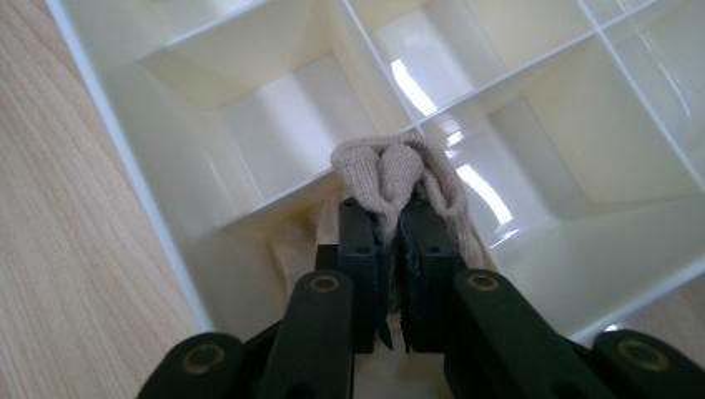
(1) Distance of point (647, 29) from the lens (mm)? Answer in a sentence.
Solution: It's about 149 millimetres away.
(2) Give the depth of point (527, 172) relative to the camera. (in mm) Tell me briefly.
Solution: 150 millimetres.
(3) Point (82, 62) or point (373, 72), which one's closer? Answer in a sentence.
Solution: That's point (82, 62).
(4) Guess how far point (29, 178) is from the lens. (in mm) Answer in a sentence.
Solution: Point (29, 178) sits about 154 millimetres away.
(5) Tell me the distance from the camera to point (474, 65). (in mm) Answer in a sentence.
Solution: The depth is 157 millimetres.
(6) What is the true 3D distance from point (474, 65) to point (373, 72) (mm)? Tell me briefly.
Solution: About 64 millimetres.
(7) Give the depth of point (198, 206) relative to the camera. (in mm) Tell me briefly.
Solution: Approximately 95 millimetres.
